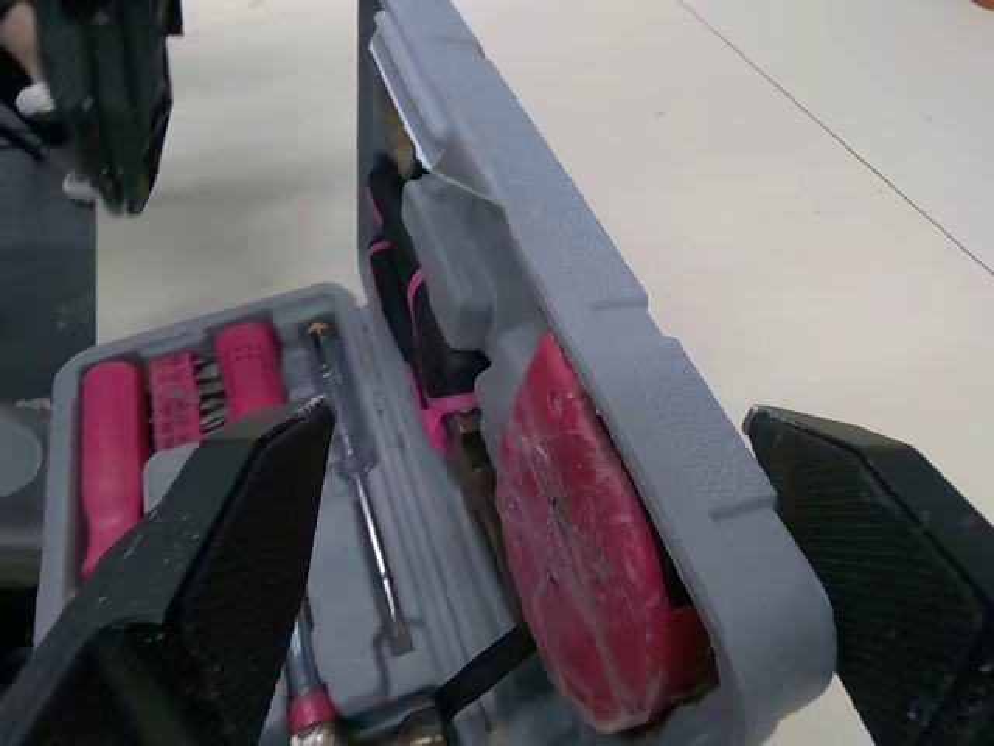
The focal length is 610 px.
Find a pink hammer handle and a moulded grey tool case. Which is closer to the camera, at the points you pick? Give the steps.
Pink hammer handle: pixel (115, 420), depth ≈ 23.4 cm
Moulded grey tool case: pixel (474, 143), depth ≈ 10.5 cm
Compare the depths: 10.5 < 23.4
Closer to the camera: moulded grey tool case
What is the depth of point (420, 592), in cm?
19.1
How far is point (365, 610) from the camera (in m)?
0.19
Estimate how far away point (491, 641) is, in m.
0.18
